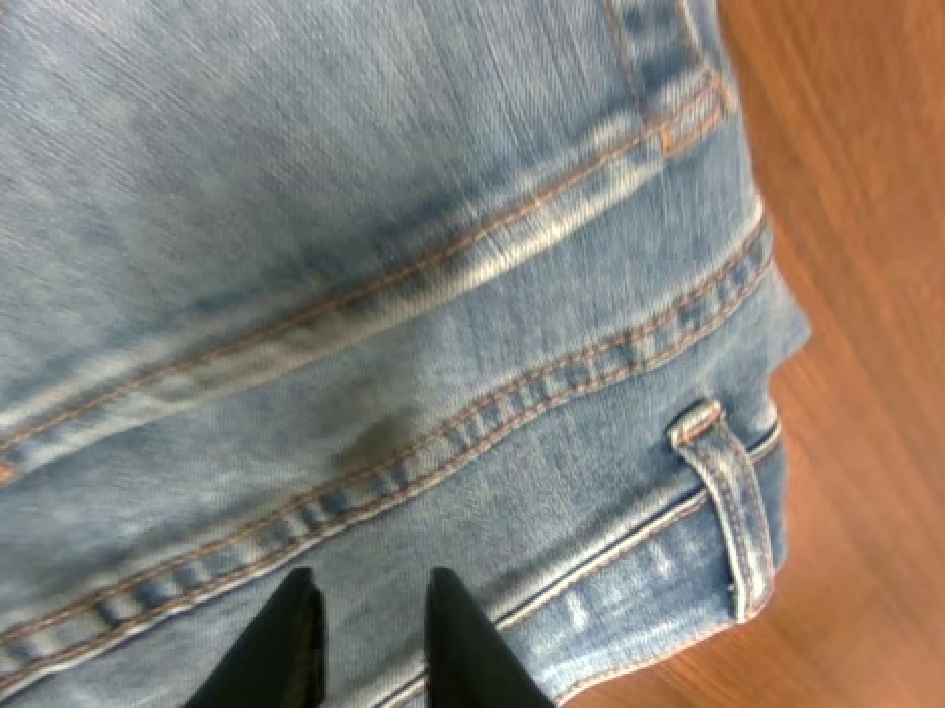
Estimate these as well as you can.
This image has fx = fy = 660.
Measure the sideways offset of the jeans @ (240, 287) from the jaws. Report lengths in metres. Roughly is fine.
For the jeans: 0.03 m to the left.
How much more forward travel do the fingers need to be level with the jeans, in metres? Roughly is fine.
0.06 m or so.
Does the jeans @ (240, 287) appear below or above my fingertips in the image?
In the image, the jeans @ (240, 287) is above the fingertips.
